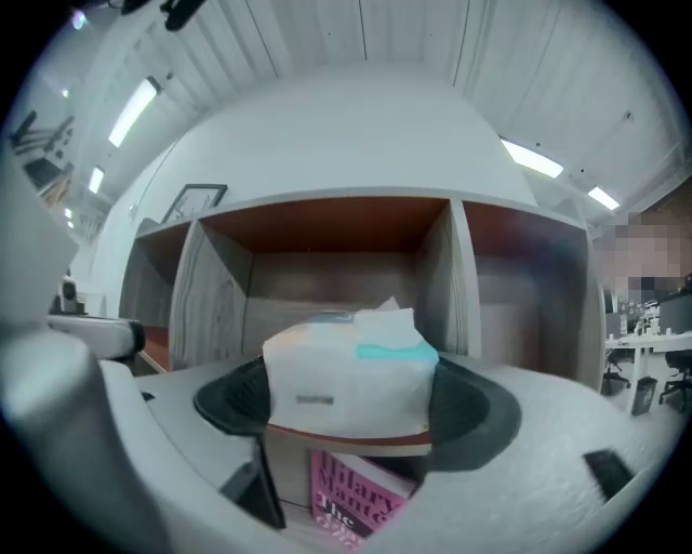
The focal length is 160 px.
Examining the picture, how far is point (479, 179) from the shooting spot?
29.1 cm

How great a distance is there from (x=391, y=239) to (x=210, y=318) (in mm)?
287

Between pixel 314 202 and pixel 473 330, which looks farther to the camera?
pixel 314 202

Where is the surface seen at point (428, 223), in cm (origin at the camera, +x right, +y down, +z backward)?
(9.6, -5.9, -17.5)

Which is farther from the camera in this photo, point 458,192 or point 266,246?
point 266,246

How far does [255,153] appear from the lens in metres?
0.42

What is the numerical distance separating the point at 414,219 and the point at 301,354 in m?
0.17

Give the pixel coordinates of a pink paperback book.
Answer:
[351,492]

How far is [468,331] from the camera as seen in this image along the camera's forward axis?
10.1 cm

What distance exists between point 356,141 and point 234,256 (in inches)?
16.03

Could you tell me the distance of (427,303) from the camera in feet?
0.64

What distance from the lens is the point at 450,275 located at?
0.450 ft

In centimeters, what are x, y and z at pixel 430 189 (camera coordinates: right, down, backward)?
(8.1, -8.0, -13.7)

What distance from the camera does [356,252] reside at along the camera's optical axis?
0.27 meters

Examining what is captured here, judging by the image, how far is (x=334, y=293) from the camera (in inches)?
10.09

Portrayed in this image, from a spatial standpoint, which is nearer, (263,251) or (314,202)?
(314,202)

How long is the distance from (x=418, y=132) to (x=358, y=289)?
0.47 m

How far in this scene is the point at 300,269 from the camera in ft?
0.90
